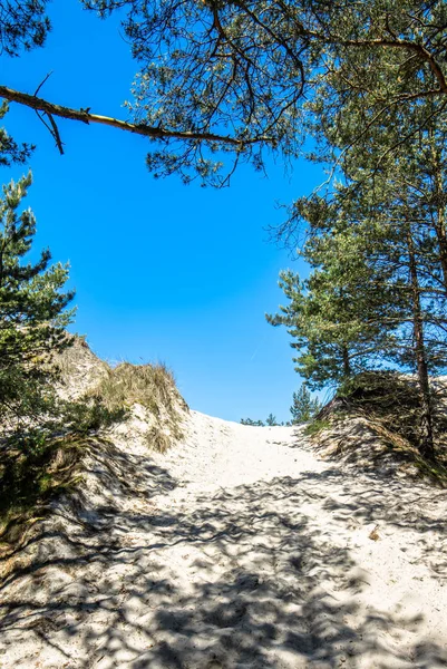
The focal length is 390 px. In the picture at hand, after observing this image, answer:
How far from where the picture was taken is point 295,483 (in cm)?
709

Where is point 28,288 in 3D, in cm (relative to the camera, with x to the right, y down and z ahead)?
(-333, -79, 666)

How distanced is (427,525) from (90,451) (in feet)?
16.7

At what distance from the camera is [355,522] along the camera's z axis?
5.09 metres

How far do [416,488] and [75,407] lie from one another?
569 cm

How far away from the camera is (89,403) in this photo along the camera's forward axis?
9.00m

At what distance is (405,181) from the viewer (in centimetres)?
669

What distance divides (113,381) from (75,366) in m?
1.73

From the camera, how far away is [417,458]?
7629 mm

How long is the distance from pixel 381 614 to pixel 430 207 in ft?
20.3

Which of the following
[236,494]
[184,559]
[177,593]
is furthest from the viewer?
[236,494]

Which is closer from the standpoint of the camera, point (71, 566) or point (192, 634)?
point (192, 634)

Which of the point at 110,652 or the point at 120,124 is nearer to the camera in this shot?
the point at 110,652

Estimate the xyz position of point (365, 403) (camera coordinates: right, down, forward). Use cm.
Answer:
(407, 197, 1120)

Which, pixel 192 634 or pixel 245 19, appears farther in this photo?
pixel 245 19

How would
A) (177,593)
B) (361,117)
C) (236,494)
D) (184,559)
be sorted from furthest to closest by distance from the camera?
(236,494)
(361,117)
(184,559)
(177,593)

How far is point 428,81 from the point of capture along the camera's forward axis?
5078 mm

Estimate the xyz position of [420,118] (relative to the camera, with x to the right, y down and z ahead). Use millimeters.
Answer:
(2783, -3042, 5492)

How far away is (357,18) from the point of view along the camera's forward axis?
442 cm

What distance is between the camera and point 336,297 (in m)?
8.70

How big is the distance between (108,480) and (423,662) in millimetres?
4725

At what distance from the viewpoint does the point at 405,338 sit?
307 inches

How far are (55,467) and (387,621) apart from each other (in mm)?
4795
